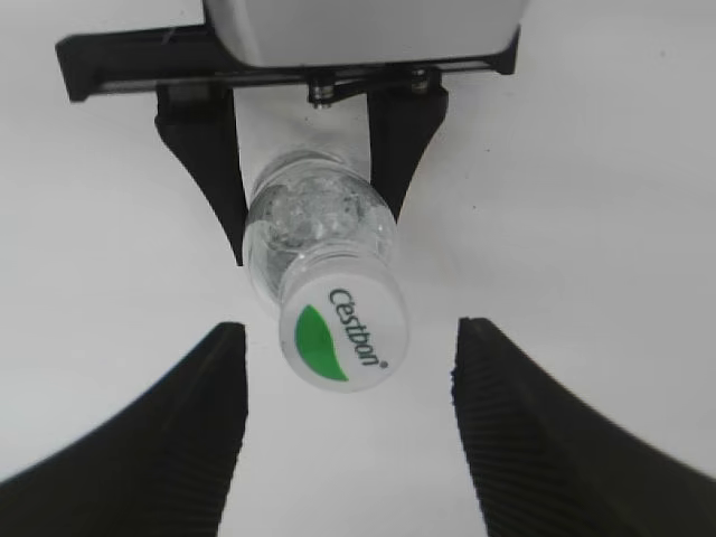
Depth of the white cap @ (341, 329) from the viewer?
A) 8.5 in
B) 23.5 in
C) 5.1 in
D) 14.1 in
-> C
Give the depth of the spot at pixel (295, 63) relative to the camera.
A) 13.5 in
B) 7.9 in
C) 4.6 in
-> C
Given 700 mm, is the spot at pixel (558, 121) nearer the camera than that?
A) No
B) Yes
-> B
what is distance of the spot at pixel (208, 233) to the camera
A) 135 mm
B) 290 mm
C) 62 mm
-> B
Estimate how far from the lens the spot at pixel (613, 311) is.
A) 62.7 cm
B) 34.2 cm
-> B
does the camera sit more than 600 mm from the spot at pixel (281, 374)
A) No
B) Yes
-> A
